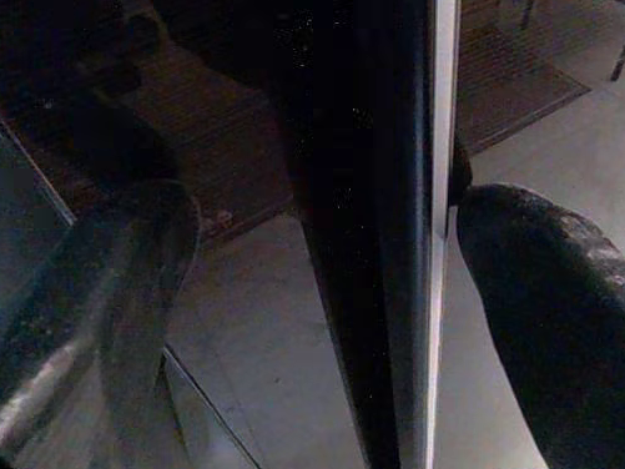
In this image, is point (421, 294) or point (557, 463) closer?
point (557, 463)

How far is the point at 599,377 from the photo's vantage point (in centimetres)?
6.3

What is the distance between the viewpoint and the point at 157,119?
0.290 feet

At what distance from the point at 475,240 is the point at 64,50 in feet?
0.250

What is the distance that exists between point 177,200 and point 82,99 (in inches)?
0.88

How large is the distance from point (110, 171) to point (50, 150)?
1.1 cm

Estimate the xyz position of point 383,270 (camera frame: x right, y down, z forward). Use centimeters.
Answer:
(1.7, 0.8, 11.9)

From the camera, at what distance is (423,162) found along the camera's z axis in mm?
86

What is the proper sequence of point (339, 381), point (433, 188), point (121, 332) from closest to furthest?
1. point (121, 332)
2. point (433, 188)
3. point (339, 381)

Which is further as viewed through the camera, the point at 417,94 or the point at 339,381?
the point at 339,381

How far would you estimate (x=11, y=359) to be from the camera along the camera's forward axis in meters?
0.055

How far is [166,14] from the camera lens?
75 millimetres

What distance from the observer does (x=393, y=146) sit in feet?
0.284

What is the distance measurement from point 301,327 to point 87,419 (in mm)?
90

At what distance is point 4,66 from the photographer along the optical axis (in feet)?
0.243

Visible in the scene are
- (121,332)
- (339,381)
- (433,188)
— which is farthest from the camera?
(339,381)

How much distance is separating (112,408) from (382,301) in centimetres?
7.9

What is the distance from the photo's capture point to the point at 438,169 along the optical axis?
0.089m

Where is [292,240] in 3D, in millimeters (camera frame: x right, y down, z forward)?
(-5, 1, 118)

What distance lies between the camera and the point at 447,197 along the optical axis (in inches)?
3.86

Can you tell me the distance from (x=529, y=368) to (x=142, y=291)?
0.192 feet

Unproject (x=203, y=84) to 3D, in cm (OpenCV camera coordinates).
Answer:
(-1.9, -2.6, 8.6)
